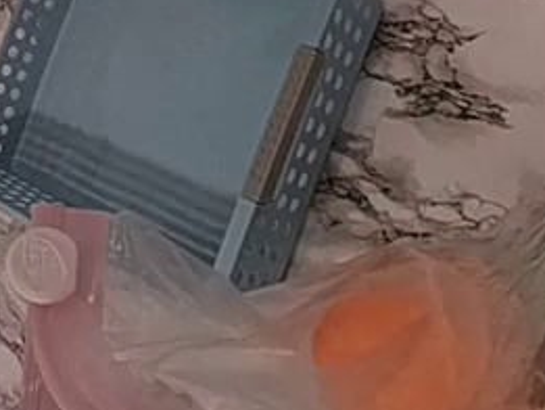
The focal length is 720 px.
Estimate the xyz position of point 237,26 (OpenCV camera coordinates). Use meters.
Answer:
(-0.025, -0.118, 0.469)

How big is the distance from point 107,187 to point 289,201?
0.551ft

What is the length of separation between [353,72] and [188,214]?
5.54 inches

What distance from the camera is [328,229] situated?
420 millimetres

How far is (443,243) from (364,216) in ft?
0.17

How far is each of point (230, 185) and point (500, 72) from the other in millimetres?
178

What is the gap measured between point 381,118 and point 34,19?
0.965 ft

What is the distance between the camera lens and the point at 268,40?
45.5 cm

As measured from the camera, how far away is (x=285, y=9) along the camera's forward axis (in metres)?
0.45

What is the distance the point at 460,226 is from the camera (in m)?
0.38

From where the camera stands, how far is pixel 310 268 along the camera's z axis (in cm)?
42.0

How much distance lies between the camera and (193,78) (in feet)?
1.58

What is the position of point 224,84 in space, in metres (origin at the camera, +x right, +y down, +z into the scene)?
(-0.032, -0.078, 0.467)

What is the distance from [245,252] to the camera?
14.09 inches

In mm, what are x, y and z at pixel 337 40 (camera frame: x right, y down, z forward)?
(34, -89, 382)

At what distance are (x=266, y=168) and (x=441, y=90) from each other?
0.394 ft

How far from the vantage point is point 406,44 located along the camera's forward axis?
0.41 meters

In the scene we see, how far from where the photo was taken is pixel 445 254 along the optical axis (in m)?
0.38
